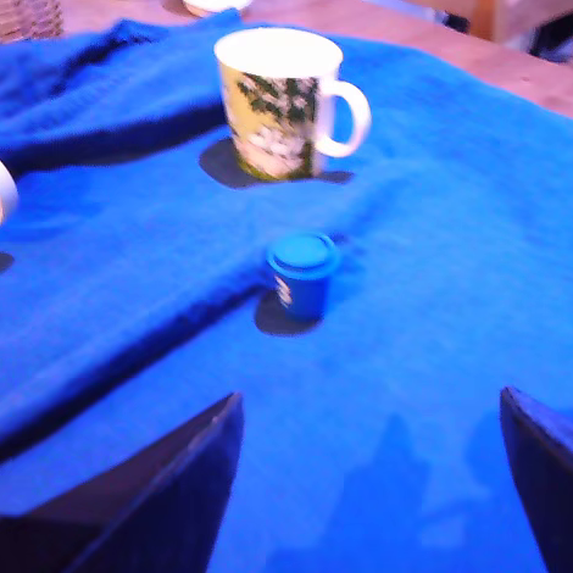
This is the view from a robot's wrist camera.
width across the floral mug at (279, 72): 8.8 cm
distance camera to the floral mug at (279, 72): 34.7 cm
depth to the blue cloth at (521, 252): 35.5 cm
